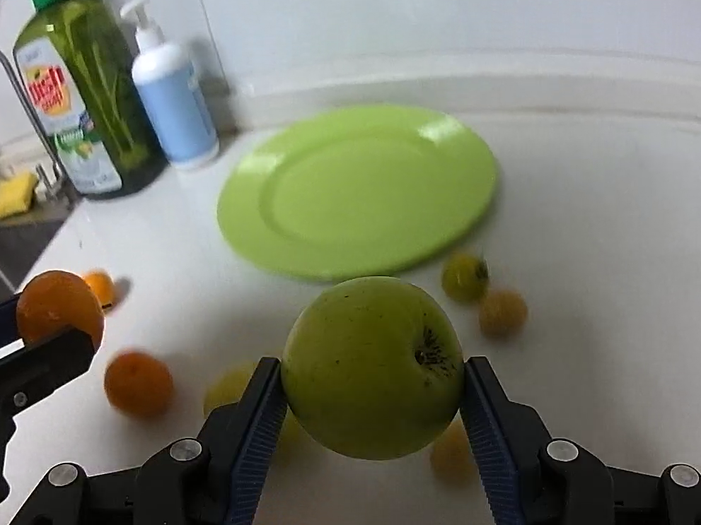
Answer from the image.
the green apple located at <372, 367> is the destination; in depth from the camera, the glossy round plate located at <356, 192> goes closer
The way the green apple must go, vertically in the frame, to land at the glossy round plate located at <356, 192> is up.
